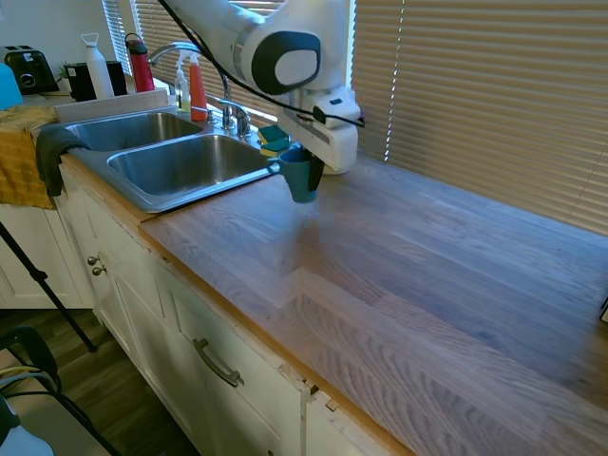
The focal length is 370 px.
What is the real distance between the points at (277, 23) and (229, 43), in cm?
7.8
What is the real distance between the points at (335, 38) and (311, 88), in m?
0.079
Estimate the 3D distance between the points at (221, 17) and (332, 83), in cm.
18.4
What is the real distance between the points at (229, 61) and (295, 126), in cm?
18.4
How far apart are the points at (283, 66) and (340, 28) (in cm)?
11.2
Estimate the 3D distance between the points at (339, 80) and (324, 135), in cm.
8.9
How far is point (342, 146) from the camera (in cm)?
59.0
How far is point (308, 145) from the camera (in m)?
0.673
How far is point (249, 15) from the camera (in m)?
0.519
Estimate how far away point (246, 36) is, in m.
0.493
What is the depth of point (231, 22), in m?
0.524
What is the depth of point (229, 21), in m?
0.527
